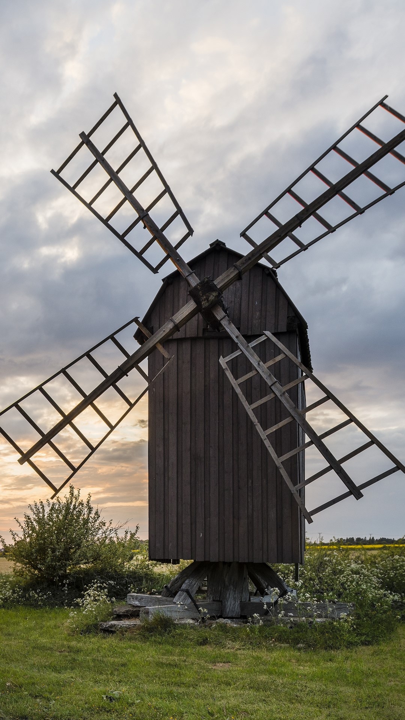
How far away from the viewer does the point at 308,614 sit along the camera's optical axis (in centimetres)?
1052

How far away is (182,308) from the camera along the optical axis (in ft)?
36.9

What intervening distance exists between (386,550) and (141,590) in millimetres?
6861

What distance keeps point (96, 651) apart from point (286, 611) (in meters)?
3.77

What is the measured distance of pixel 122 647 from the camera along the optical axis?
9.09m

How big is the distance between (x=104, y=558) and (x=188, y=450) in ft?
18.2

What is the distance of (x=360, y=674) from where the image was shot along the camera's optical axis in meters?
7.75

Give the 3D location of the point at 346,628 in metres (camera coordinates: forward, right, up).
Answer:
(9.67, 2.42, -4.52)

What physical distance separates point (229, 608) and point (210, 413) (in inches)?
150

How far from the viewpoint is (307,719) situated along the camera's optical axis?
20.3 feet

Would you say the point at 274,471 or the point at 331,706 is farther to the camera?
the point at 274,471

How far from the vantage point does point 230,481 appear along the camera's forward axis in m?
11.2

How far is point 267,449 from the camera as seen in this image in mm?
10672

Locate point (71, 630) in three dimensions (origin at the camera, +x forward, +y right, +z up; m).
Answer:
(10.63, -2.43, -5.01)

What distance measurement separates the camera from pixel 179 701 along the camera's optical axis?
655 centimetres

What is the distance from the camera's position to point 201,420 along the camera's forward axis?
11.5 metres

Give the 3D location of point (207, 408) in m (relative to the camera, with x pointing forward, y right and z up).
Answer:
(11.53, 0.11, -0.97)

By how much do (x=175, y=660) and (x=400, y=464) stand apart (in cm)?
449

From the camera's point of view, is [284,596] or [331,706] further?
[284,596]

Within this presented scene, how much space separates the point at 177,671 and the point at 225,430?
4.66m

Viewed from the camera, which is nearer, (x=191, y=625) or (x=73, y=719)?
(x=73, y=719)
